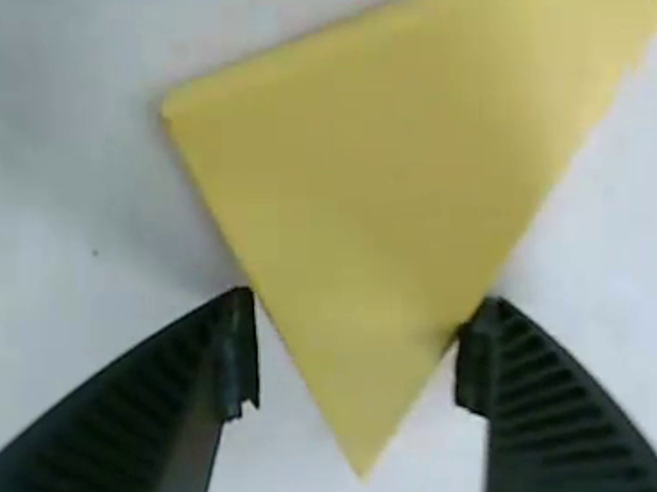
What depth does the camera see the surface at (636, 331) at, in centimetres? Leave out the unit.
12.9

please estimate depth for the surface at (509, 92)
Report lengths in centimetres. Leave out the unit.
10.8

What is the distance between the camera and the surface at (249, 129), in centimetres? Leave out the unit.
11.1

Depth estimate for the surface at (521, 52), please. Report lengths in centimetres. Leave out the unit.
10.5

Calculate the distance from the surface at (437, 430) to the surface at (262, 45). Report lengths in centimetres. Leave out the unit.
7.3

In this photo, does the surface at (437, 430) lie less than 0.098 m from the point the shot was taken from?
no

